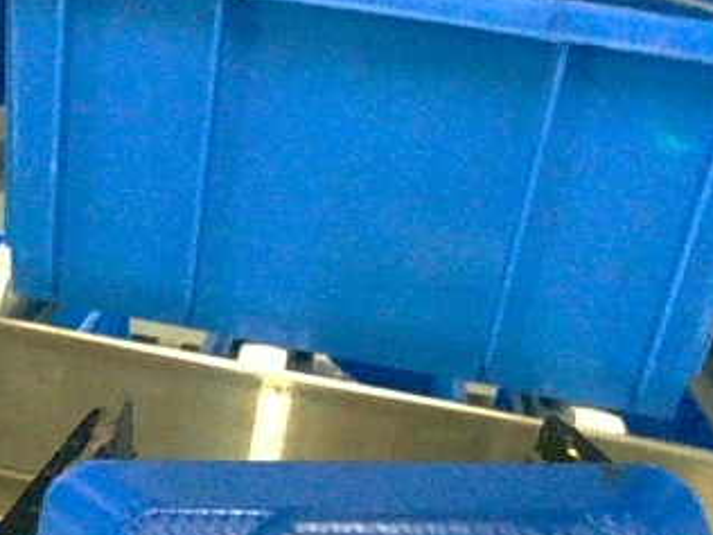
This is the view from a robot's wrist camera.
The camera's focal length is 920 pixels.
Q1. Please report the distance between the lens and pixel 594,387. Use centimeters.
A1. Close to 41.4 centimeters.

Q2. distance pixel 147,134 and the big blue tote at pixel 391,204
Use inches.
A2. 4.2 inches

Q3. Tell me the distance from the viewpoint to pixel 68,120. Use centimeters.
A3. Looks like 37.8 centimeters.

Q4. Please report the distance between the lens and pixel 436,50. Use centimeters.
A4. It's roughly 35.8 centimeters from the lens.

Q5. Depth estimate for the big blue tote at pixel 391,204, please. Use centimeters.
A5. 38.6 centimeters from the camera.

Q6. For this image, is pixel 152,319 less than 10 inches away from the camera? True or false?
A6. False

